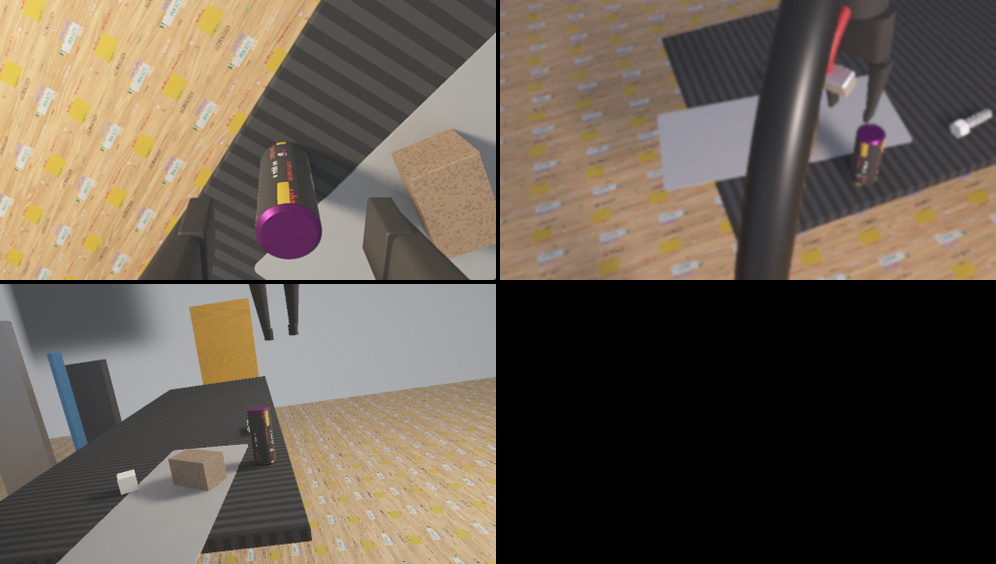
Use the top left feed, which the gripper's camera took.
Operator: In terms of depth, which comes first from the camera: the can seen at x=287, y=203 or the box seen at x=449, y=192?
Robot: the can
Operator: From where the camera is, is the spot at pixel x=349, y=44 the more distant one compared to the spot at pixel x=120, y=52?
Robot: nope
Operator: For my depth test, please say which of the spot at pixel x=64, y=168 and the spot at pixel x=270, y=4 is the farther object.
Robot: the spot at pixel x=64, y=168
